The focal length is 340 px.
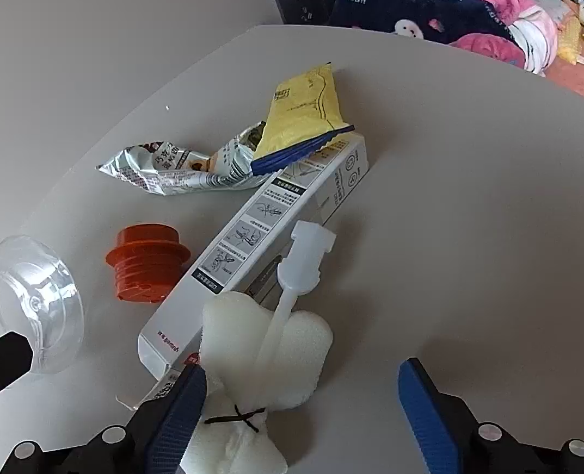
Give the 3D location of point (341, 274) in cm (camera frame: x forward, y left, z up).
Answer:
(15.0, -2.2, -1.7)

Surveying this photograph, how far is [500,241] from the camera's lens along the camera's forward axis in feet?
0.448

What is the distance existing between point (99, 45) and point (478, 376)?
428 millimetres

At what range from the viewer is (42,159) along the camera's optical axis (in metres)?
0.291

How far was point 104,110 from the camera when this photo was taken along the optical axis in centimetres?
32.4

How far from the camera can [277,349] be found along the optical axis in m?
0.113

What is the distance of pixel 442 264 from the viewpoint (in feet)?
0.456

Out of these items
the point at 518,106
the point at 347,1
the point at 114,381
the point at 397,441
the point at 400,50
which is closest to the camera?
the point at 397,441

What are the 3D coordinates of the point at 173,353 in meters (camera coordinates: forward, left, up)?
(0.121, 0.047, -0.045)

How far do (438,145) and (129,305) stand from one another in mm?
204

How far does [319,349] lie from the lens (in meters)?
0.114

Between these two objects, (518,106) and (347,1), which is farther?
(347,1)

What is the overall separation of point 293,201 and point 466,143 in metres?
0.115

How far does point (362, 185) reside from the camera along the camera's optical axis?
177 millimetres

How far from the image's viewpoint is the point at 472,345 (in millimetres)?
115

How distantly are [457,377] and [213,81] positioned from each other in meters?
0.333
